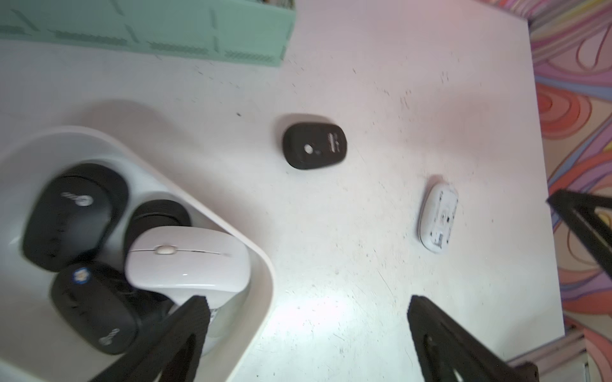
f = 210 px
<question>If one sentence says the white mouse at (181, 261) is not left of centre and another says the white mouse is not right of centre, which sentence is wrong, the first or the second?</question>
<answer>the first</answer>
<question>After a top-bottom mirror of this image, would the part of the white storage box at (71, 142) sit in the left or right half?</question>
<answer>left</answer>
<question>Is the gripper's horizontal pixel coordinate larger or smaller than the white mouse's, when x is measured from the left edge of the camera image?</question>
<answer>larger</answer>
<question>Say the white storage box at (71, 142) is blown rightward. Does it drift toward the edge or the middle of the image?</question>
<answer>the middle</answer>
